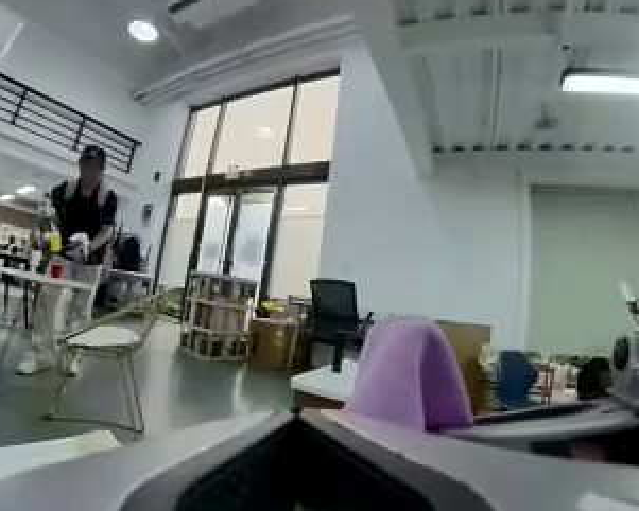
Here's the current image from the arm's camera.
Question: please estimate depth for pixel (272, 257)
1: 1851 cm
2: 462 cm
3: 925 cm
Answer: 2

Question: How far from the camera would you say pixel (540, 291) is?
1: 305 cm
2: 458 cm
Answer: 1

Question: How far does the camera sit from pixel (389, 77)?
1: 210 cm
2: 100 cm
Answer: 1

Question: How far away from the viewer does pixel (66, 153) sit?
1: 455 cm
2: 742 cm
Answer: 1

